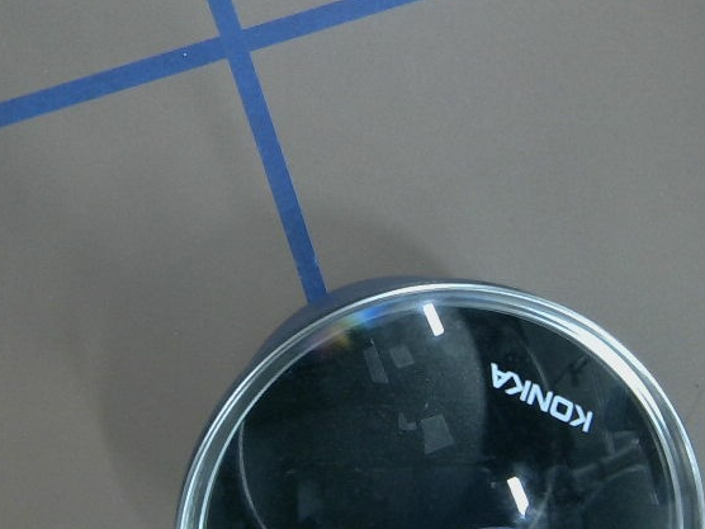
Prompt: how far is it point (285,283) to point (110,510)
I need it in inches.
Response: 5.2 inches

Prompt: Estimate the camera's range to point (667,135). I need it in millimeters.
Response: 282 millimeters

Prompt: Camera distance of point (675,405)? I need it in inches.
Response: 11.5 inches

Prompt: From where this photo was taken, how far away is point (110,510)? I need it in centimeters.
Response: 27.1 centimeters

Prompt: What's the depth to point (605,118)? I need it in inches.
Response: 11.0 inches

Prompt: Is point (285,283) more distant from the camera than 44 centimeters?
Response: no

